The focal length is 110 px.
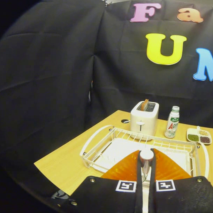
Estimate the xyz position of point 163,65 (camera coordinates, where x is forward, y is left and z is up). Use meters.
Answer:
(0.724, -0.400, 0.358)

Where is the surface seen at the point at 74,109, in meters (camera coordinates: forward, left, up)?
(0.933, 0.275, -0.032)

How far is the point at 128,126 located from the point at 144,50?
25.88 inches

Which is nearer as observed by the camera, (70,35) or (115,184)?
(115,184)

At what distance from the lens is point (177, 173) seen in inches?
2.71

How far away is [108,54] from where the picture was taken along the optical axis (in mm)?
889

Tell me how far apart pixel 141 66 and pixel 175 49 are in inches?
12.28

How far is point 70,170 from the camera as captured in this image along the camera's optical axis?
13.80 inches

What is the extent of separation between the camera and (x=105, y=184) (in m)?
0.068

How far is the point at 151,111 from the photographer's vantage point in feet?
1.635

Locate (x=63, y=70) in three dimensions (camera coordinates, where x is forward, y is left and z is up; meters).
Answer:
(0.780, 0.346, 0.291)

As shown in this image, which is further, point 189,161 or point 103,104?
point 103,104

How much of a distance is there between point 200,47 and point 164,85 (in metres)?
0.475

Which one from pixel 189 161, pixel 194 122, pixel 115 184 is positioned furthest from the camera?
pixel 194 122

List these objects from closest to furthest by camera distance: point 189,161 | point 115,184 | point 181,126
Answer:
point 115,184, point 189,161, point 181,126

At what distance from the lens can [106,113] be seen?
1032 mm

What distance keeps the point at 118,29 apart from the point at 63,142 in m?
1.191

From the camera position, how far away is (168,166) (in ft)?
0.279

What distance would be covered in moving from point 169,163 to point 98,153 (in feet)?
1.290

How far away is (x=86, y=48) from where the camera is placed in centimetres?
85.6

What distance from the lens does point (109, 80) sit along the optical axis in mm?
936

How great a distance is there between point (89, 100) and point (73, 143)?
0.590 m
